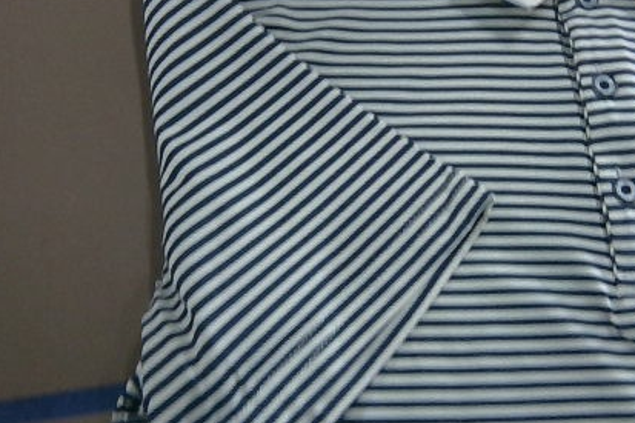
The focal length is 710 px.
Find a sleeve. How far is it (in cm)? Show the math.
Position in the image: (317, 229)
Edges: (163, 230), (467, 248)
Size in pixels = √((467 − 163)² + (248 − 230)²) = 305 px
Physical size ≈ 11.5 cm
Distance from the camera = focal length × physical size ÷ size in pixels = 710 × 11.5 ÷ 305 = 26.8 cm
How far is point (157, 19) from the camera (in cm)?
29.2
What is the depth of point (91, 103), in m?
0.274
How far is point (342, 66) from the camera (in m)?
0.305
